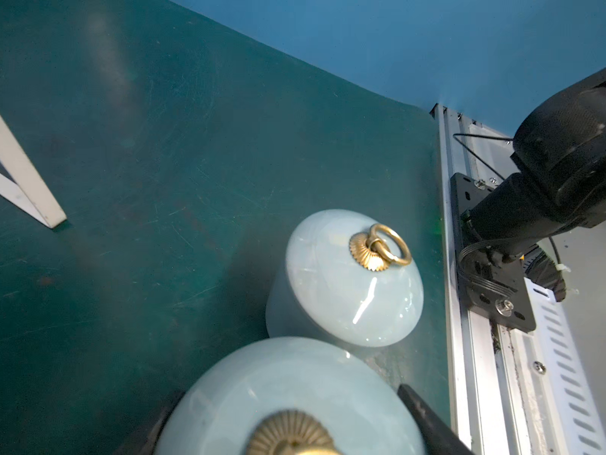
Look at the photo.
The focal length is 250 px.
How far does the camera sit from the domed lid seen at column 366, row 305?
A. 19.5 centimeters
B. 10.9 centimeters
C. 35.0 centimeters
B. 10.9 centimeters
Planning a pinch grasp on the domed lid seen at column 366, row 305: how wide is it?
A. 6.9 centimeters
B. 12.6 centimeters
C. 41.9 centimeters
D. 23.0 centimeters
A. 6.9 centimeters
